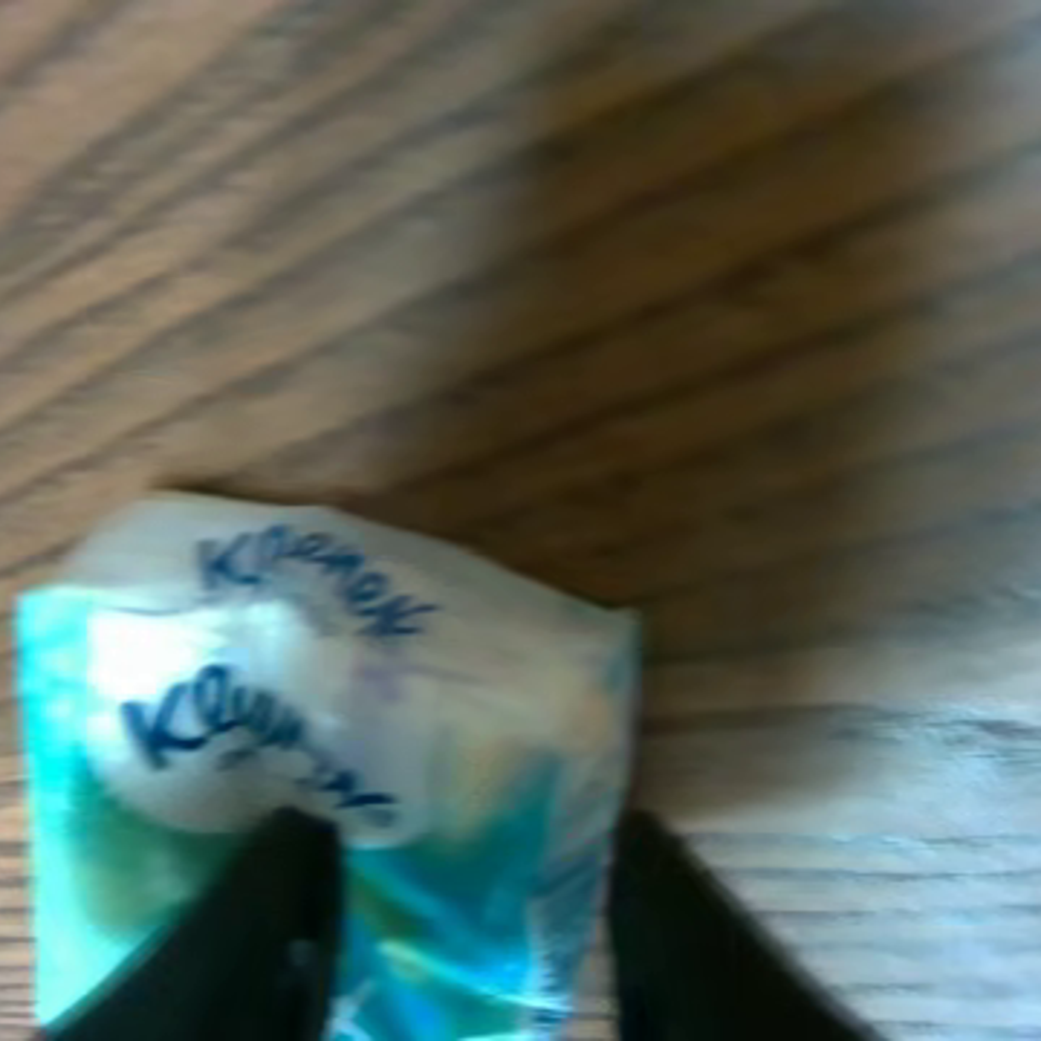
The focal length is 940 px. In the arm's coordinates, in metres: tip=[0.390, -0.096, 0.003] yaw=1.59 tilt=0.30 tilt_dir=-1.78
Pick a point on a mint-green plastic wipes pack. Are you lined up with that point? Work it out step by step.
Mint-green plastic wipes pack: at (287, 654)
Spot straight below the gripper: (449, 855)
Offset right in the picture ~ -0.014 m
Offset up in the picture ~ 0.024 m
Picture right, in the arm's axes = (cos(yaw), sin(yaw)) = (cos(1.59), sin(1.59)) = (-0.019, 1.000)
Picture up, in the arm's axes = (-sin(yaw), cos(yaw)) = (-1.000, -0.019)
Move = offset right * picture right + offset up * picture up = -0.014 * (-0.019, 1.000) + 0.024 * (-1.000, -0.019) = (-0.024, -0.014) m
Target = tip + move = (0.390, -0.096) + (-0.024, -0.014) = (0.366, -0.110) m
Length of the move = sqrt((-0.024)**2 + (-0.014)**2) = 0.028 m
Lined up (within 0.02 m)? 0.028 >= 0.02, so no
